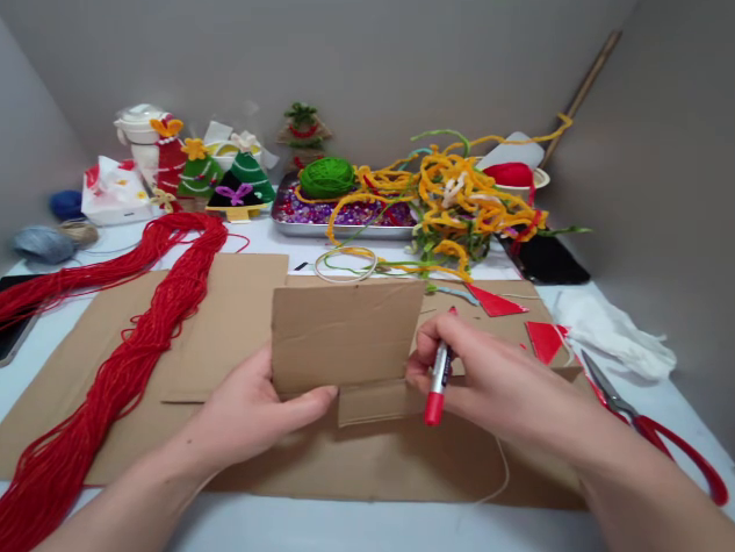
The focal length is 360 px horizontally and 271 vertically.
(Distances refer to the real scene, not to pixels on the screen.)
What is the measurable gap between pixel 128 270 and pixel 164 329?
146mm

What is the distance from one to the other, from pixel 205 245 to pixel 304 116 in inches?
11.60

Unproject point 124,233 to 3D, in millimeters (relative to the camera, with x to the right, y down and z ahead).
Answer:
(-378, -88, 513)

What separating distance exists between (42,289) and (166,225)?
0.194m

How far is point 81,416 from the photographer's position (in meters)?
0.277

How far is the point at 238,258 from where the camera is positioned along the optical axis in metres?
0.472

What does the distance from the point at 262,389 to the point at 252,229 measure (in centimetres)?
37.4

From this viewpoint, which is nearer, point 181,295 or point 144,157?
point 181,295

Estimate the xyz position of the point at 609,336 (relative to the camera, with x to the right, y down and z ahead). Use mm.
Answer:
(255, 86, 432)

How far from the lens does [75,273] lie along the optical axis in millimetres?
403

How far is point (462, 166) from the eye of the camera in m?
0.467

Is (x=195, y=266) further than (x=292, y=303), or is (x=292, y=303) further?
(x=195, y=266)

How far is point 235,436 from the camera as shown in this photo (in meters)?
0.219

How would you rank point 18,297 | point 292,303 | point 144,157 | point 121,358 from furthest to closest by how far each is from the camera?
point 144,157, point 18,297, point 121,358, point 292,303

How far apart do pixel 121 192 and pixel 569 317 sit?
0.648 metres

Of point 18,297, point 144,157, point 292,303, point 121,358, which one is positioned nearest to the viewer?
point 292,303

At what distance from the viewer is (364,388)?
0.276 m

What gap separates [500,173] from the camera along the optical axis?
556 mm

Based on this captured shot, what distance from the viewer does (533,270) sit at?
1.708ft

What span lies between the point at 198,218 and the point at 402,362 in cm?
42.5

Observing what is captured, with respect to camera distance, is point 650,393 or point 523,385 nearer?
point 523,385

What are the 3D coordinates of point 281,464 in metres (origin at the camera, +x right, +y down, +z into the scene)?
(-0.072, 0.206, 0.299)

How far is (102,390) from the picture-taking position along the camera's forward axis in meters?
0.295
